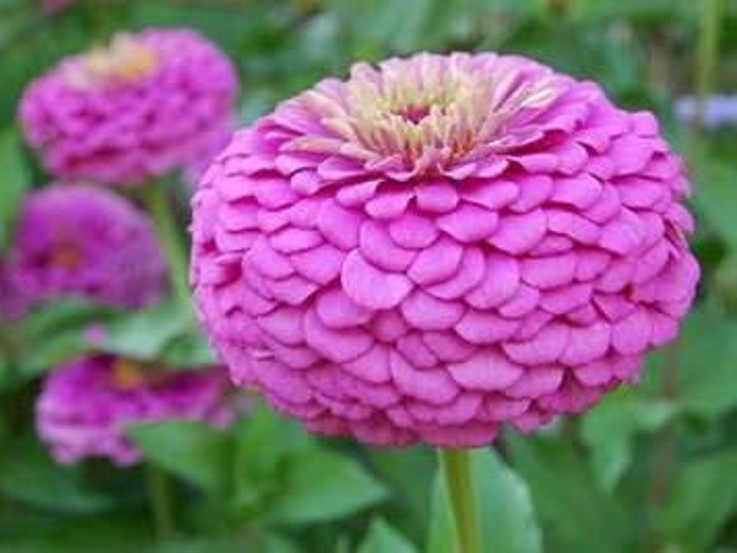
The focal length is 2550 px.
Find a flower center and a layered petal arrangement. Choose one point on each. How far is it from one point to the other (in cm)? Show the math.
Flower center: pixel (430, 110), depth ~ 55.9 cm
Layered petal arrangement: pixel (440, 248), depth ~ 52.1 cm
Offset in the image plane ~ 3.1 cm
Depth offset = 55.9 - 52.1 = 3.8 cm
Total distance = sqrt(offset in the image plane**2 + depth offset**2) = sqrt(3.1**2 + 3.8**2) = 4.9 cm
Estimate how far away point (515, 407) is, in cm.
53.1
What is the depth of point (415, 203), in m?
0.526
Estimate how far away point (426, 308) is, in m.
0.521
